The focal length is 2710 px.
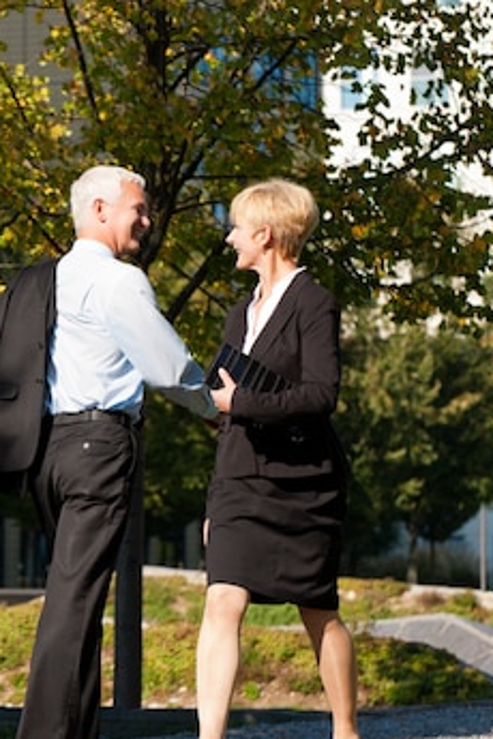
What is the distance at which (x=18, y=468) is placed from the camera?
29.8 ft

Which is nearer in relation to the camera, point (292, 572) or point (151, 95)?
point (292, 572)

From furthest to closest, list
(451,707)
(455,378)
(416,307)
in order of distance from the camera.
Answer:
(455,378) → (416,307) → (451,707)

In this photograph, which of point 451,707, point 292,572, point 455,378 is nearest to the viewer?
point 292,572

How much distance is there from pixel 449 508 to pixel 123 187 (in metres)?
56.6

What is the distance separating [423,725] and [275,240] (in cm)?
494

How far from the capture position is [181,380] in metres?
8.89

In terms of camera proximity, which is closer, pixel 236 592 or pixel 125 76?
pixel 236 592

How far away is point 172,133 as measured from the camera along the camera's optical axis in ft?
58.4

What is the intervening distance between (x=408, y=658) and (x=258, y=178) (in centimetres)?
439

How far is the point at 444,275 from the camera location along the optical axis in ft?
60.7

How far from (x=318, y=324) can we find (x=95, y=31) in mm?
10438

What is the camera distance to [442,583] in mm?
72856

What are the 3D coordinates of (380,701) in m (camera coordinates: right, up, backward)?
(0.95, -2.36, -19.29)

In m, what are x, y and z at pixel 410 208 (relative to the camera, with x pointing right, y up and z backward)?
(1.10, 1.08, -18.26)

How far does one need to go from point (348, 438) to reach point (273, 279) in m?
53.0

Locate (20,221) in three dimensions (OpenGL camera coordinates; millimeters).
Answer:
(-1540, 1007, -18439)

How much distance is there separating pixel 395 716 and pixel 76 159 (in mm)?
5831

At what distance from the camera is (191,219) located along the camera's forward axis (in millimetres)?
19278

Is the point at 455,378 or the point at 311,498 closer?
the point at 311,498

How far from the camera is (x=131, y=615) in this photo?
1766 cm

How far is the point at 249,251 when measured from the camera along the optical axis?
923 centimetres

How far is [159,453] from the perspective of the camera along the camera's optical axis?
195 ft
